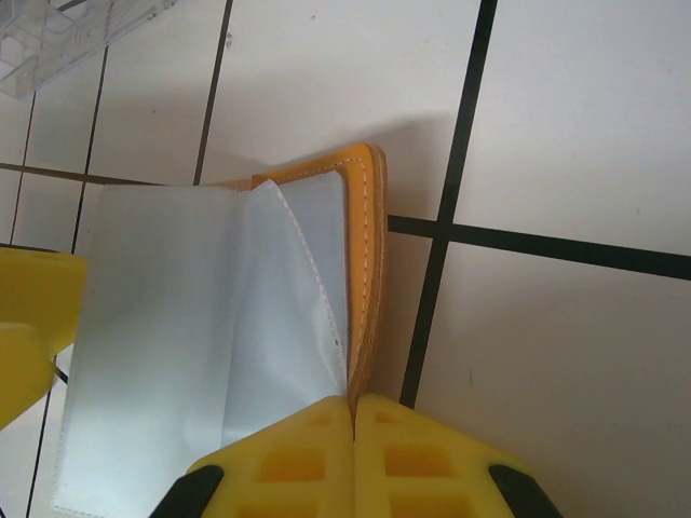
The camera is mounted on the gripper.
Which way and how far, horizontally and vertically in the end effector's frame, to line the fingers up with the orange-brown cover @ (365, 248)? 2 millimeters right, 32 millimeters up.
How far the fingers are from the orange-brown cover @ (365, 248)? Around 38 millimeters.
